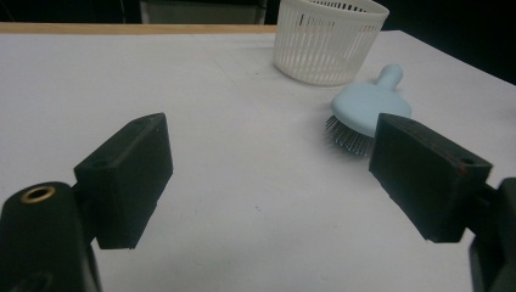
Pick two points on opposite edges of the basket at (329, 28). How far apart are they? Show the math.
Actual span ≈ 12.2 cm
Opposite edges: (275, 42), (373, 42)
Span in the image = 373 - 275 = 98 px
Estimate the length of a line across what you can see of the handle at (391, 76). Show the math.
Actual span ≈ 2.7 cm
Opposite edges: (381, 71), (399, 80)
Span in the image = sqrt((399 - 381)^2 + (80 - 71)^2) = 20 px
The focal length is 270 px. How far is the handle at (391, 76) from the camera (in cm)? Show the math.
Depth = focal length * actual span / span in the image = 270 * 2.7 / 20 = 36.5 cm
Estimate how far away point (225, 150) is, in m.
0.22
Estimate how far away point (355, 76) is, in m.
0.40
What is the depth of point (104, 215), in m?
0.07
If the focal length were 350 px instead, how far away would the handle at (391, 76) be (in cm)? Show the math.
Depth = focal length * actual span / span in the image = 350 * 2.7 / 20 = 47.3 cm
